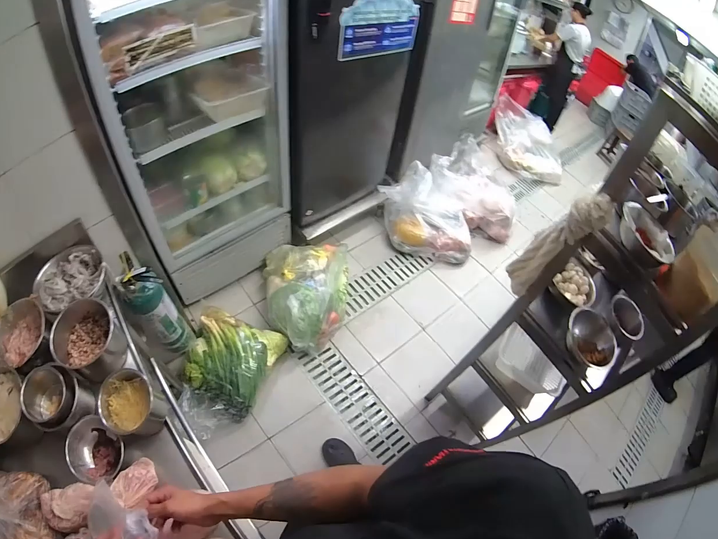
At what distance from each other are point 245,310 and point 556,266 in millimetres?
1406

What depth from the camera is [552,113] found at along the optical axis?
3.427 m

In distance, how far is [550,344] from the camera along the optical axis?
846mm

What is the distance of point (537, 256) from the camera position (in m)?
0.700

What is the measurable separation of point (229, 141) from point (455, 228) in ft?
4.372

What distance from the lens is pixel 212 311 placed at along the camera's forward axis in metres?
1.470

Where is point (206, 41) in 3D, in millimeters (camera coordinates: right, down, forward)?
(-464, -748, 909)

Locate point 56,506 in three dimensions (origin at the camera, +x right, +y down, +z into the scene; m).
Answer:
(-0.568, 0.452, 0.379)

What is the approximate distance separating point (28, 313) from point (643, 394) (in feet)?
9.611

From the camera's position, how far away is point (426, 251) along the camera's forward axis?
202.0cm

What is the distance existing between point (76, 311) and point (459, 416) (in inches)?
56.77

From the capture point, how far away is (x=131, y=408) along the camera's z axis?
58.1 cm

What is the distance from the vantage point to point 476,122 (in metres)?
2.502

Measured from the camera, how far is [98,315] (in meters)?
0.682

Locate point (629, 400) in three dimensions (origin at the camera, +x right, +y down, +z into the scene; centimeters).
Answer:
(164.5, 72.9, 157.9)

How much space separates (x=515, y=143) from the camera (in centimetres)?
273.4

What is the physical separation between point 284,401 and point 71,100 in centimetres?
139.0

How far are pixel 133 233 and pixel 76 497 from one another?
2.609 feet
